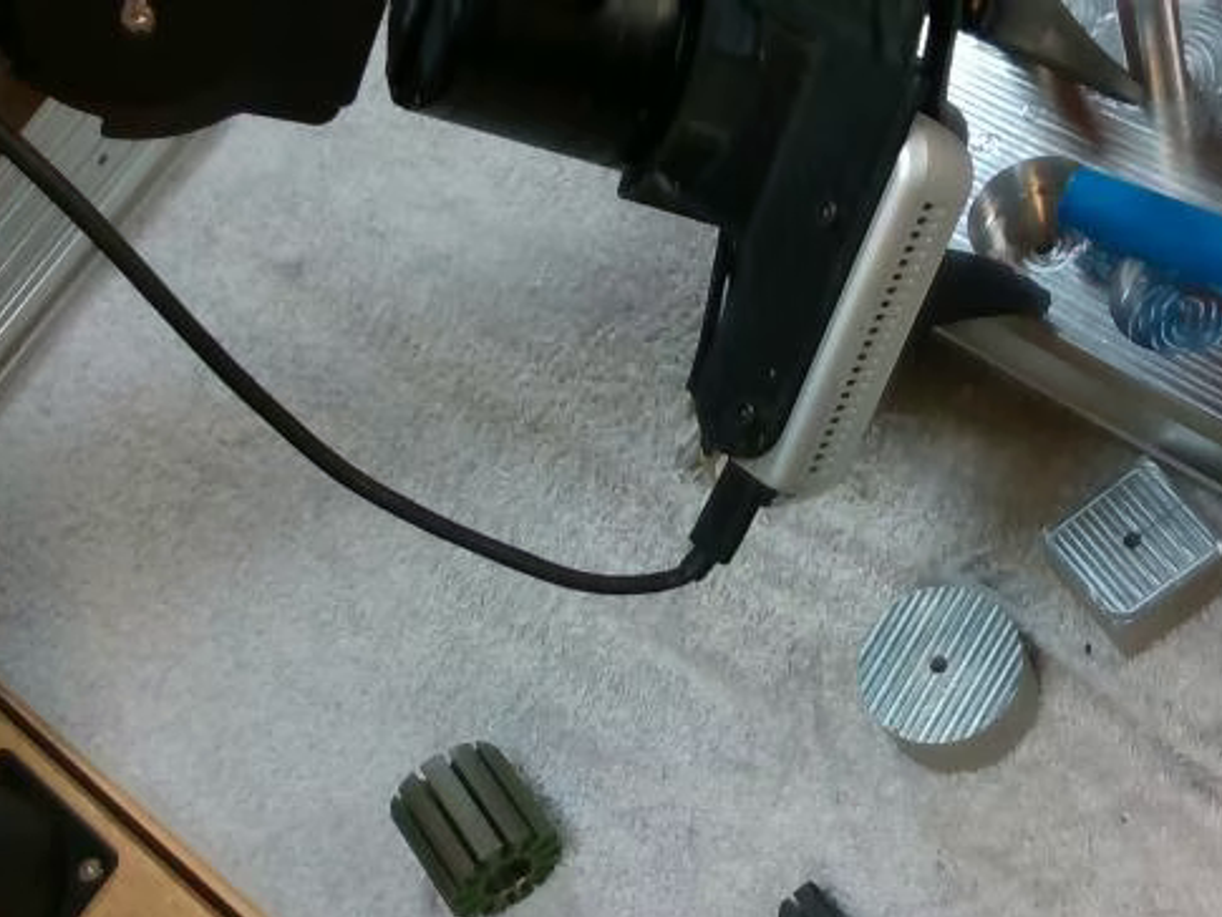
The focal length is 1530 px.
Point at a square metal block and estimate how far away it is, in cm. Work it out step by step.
Position in the image: (1135, 552)
Edge pixels: (1093, 499), (1190, 616)
Apparent span = √((1190 - 1093)² + (616 - 499)²) = 152 px
True span ≈ 4.4 cm
Depth = focal length · true span / apparent span = 1530 · 4.4 / 152 = 44.3 cm
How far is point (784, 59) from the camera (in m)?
0.304
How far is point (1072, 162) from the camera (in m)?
0.459
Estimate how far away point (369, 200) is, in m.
0.632
